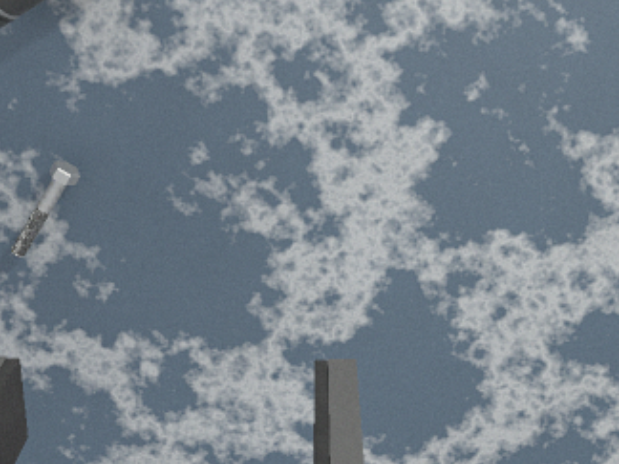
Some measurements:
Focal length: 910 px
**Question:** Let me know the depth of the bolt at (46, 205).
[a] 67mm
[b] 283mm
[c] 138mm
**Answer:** [b]

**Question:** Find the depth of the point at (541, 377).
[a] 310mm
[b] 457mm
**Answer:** [a]

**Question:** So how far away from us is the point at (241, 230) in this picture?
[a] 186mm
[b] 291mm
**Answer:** [b]

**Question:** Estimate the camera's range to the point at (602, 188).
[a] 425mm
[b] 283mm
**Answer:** [b]

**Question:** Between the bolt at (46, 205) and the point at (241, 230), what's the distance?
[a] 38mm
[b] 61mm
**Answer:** [b]

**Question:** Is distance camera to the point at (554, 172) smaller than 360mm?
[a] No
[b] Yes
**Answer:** [b]

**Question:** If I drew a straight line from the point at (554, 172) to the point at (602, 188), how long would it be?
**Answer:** 16mm

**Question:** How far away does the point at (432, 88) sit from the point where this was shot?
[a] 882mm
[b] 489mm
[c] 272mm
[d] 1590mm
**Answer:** [c]

